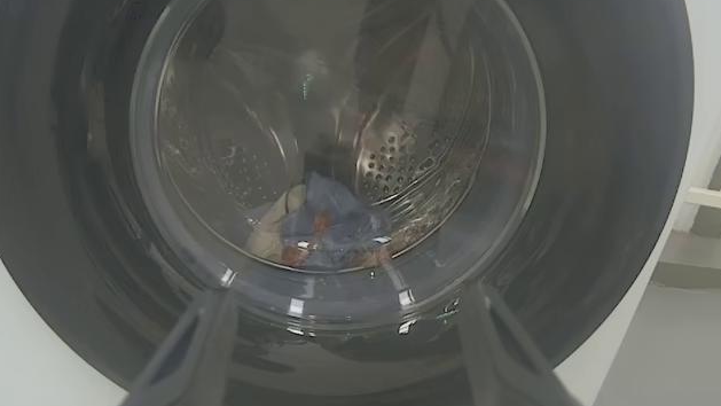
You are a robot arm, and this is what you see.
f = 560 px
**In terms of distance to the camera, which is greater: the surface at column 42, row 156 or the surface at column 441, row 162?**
The surface at column 441, row 162.

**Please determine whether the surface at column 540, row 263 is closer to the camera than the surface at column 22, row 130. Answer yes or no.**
No.

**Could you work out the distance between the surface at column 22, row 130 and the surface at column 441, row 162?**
Approx. 288 millimetres.

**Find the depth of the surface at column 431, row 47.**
Approx. 394 millimetres.

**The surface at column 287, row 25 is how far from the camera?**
Approx. 383 millimetres.

